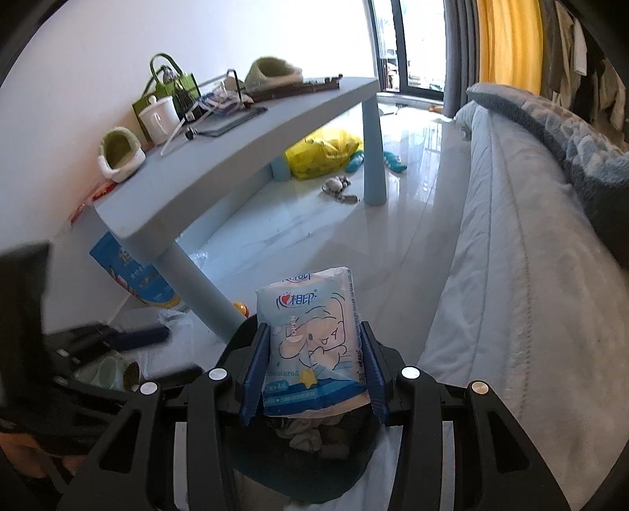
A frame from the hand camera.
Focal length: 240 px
* **pixel (383, 269) distance from viewpoint:** 66.6 cm
* **pixel (355, 142) distance from viewpoint:** 100.8 cm
* **pixel (281, 441) distance from viewpoint:** 39.9 cm
* **pixel (119, 336) distance from viewpoint:** 14.7 cm
